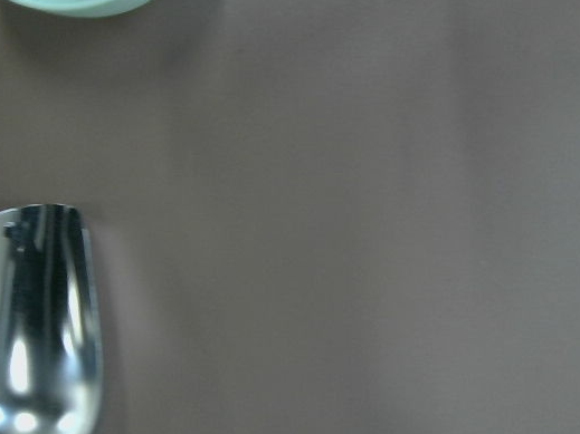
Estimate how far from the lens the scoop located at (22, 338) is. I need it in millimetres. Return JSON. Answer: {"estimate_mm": 301}
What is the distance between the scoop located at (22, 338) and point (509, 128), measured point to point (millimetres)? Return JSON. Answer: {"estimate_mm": 296}
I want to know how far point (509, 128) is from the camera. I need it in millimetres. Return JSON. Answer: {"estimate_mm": 277}
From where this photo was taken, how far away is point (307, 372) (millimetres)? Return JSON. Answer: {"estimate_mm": 296}
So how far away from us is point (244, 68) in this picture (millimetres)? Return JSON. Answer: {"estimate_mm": 293}
